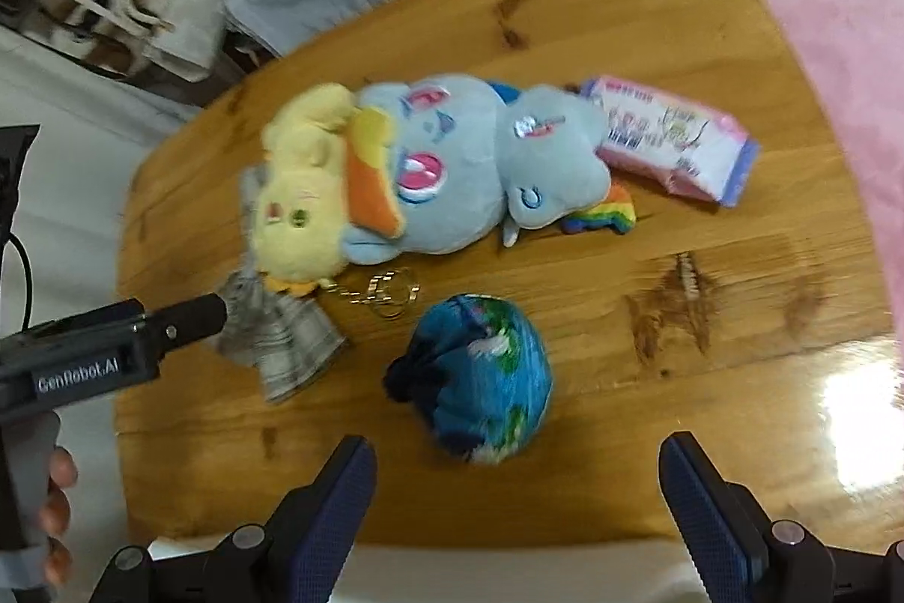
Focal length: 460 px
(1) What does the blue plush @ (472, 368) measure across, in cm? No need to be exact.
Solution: 8 cm
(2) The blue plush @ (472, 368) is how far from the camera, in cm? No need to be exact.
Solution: 20 cm
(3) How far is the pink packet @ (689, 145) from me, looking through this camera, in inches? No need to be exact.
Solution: 8 in
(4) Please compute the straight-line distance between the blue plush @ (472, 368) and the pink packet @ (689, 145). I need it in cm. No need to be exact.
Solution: 14 cm
